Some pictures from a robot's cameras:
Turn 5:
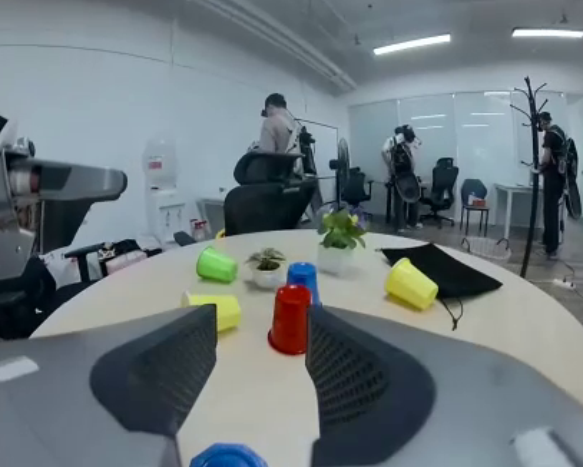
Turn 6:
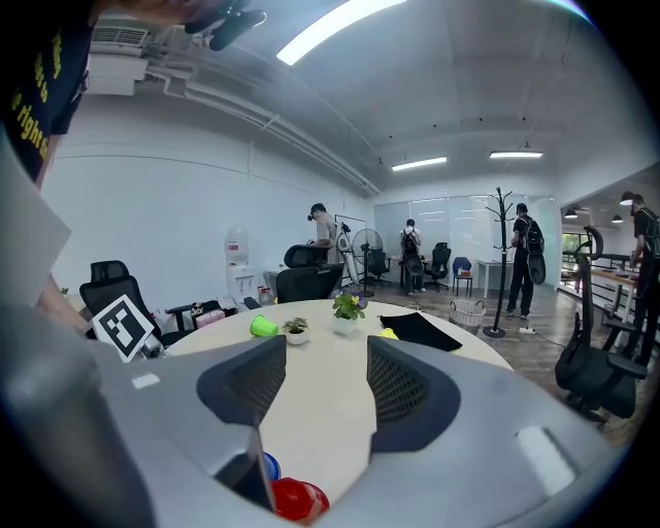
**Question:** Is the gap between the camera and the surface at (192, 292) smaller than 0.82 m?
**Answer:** No.

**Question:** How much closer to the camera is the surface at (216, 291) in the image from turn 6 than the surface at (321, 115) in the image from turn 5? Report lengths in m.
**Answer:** 2.2 m.

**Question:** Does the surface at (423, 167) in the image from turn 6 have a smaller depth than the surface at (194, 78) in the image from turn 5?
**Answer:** No.

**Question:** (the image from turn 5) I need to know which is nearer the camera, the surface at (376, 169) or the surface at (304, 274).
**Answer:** The surface at (304, 274).

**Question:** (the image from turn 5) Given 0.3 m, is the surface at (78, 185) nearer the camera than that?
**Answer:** Yes.

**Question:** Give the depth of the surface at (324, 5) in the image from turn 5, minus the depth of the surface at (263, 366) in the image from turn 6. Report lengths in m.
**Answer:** 2.2 m.

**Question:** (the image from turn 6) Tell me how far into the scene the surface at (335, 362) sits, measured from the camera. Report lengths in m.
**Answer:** Approximately 0.4 m.

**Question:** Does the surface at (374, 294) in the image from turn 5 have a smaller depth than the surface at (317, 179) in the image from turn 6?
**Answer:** Yes.

